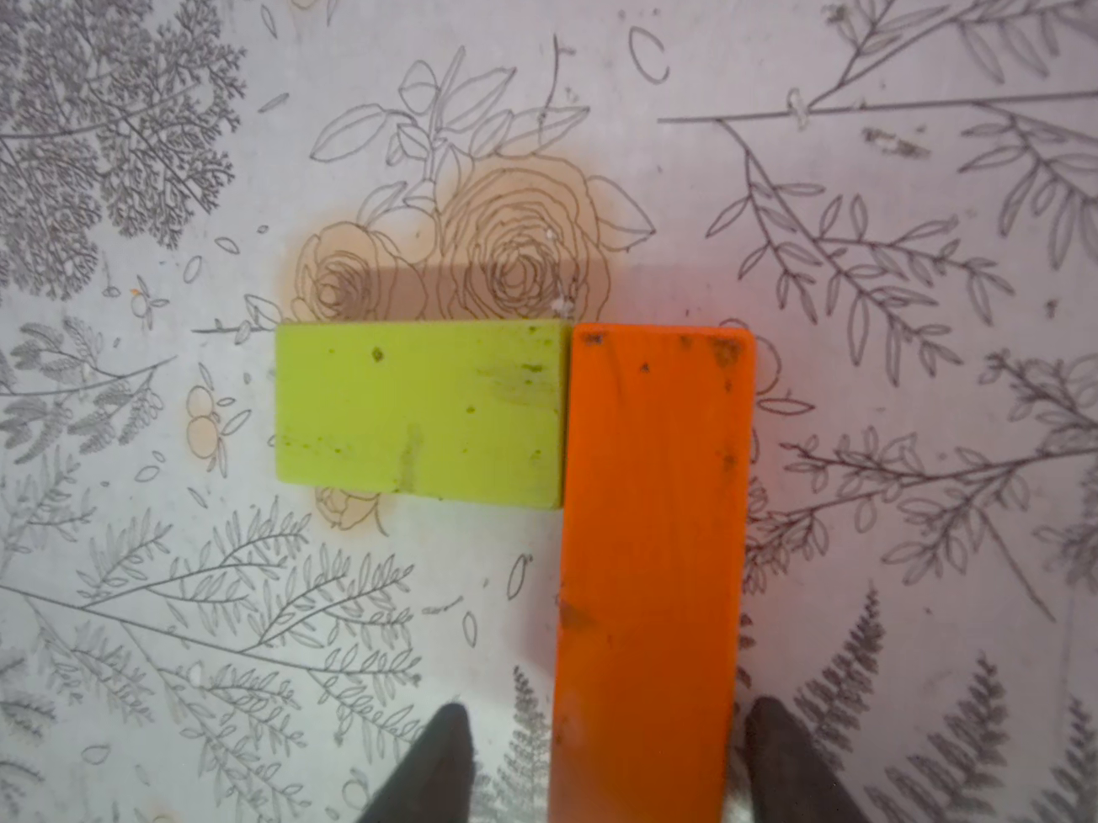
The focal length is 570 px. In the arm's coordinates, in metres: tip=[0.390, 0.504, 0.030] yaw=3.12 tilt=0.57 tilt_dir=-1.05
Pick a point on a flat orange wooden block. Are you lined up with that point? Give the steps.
Flat orange wooden block: pixel (647, 579)
Where the gripper would land: (610, 741)
Error right in the picture ≈ 0.008 m
Error up in the picture ≈ 0.027 m
Picture right, in the arm's axes = (cos(yaw), sin(yaw)) = (cos(3.12), sin(3.12)) = (-1.000, 0.022)
Picture up, in the arm's axes = (-sin(yaw), cos(yaw)) = (-0.022, -1.000)
Move = error right × picture right + error up × picture up = 0.008 × (-1.000, 0.022) + 0.027 × (-0.022, -1.000) = (-0.009, -0.027) m
New position = tip + move = (0.390, 0.504) + (-0.009, -0.027) = (0.381, 0.477) m
Distance to move = √((-0.009)² + (-0.027)²) = 0.028 m
Lined up (within 0.02 m)? 0.028 ≥ 0.02, so no
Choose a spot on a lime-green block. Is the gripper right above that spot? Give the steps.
Lime-green block: pixel (422, 411)
Where the gripper would land: (610, 741)
Error right in the picture ≈ -0.033 m
Error up in the picture ≈ 0.051 m
Picture right, in the arm's axes = (cos(yaw), sin(yaw)) = (cos(3.12), sin(3.12)) = (-1.000, 0.022)
Picture up, in the arm's axes = (-sin(yaw), cos(yaw)) = (-0.022, -1.000)
Move = error right × picture right + error up × picture up = -0.033 × (-1.000, 0.022) + 0.051 × (-0.022, -1.000) = (0.032, -0.052) m
New position = tip + move = (0.390, 0.504) + (0.032, -0.052) = (0.422, 0.452) m
Distance to move = √(0.032² + (-0.052)²) = 0.061 m
Lined up (within 0.02 m)? 0.061 ≥ 0.02, so no
